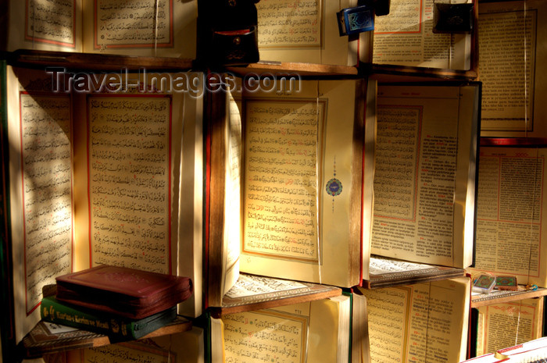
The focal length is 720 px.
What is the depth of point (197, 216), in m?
0.765
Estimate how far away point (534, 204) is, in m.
0.976
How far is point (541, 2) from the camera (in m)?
0.960
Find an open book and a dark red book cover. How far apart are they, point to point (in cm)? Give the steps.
Open book: pixel (293, 183), depth: about 84.2 cm
Dark red book cover: pixel (123, 290), depth: about 71.7 cm
Gap across the image: about 20.2 cm
Depth gap = 84.2 - 71.7 = 12.5 cm
Distance = sqrt(gap across the image^2 + depth gap^2) = sqrt(20.2^2 + 12.5^2) = 23.8 cm
